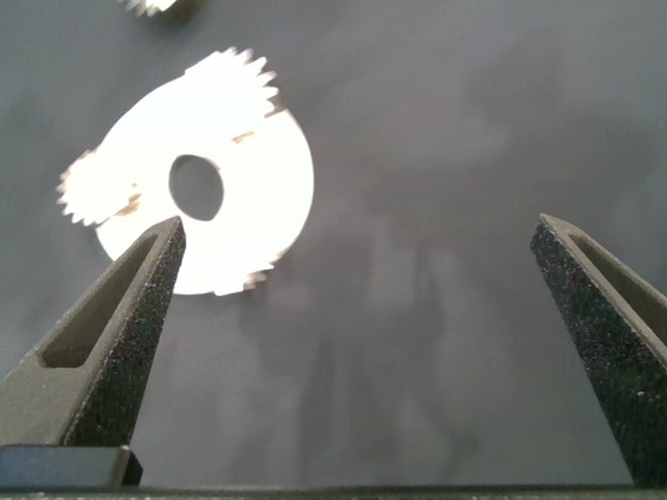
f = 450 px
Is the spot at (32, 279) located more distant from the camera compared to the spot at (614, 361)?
Yes.
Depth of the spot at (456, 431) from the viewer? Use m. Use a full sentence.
The spot at (456, 431) is at a depth of 0.302 metres.
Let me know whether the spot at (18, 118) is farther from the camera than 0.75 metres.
No.
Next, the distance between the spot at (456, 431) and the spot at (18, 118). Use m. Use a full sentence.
The straight-line distance between the spot at (456, 431) and the spot at (18, 118) is 0.370 metres.
